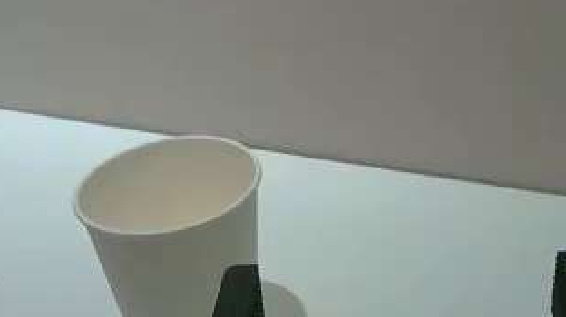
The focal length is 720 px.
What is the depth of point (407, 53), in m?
0.518
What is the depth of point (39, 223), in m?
0.509
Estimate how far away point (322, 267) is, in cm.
46.2
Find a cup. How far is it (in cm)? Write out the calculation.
Location: (167, 232)
Endpoints: (104, 269), (256, 202)
Apparent size = √((256 - 104)² + (269 - 202)²) = 166 px
True size ≈ 7.7 cm
Depth = focal length · true size / apparent size = 720 · 7.7 / 166 = 33.4 cm
